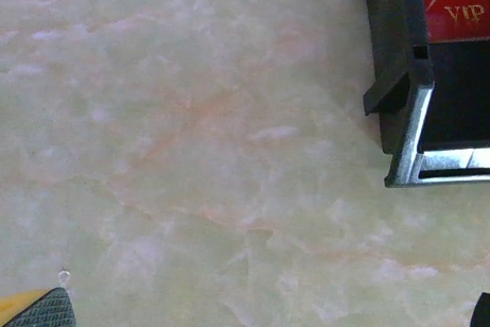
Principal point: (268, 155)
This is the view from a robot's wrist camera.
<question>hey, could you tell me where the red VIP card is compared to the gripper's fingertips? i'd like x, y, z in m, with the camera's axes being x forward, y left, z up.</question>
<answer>(0.194, -0.133, 0.134)</answer>
